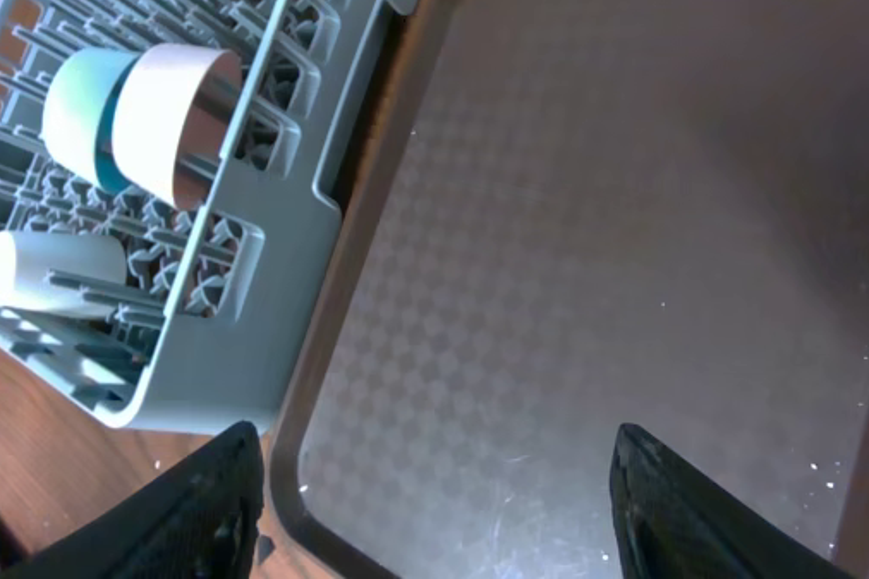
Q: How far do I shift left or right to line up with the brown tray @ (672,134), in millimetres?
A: right: 124 mm
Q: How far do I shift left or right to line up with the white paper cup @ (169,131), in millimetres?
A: left: 162 mm
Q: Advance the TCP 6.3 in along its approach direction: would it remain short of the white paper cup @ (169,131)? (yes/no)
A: yes
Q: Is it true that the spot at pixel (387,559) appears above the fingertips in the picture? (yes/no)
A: no
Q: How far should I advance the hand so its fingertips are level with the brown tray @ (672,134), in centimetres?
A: about 22.0 cm
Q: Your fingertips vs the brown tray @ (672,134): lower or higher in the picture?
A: lower
